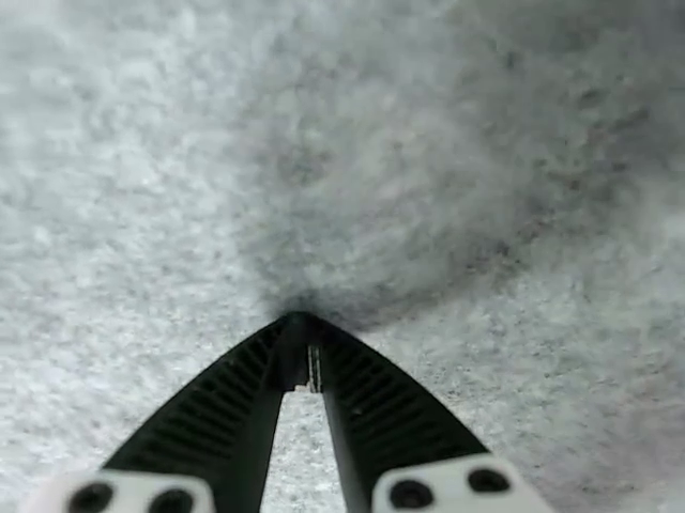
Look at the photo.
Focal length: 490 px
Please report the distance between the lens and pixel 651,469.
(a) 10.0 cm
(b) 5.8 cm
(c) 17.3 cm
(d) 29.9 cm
(c)
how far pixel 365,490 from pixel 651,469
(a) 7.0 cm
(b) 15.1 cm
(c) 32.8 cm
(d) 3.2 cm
(b)
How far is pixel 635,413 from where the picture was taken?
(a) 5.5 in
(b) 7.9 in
(a)
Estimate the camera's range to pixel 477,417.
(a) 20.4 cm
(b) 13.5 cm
(b)
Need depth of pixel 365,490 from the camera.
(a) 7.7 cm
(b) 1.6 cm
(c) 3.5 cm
(a)
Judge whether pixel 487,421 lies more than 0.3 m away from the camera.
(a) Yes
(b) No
(b)
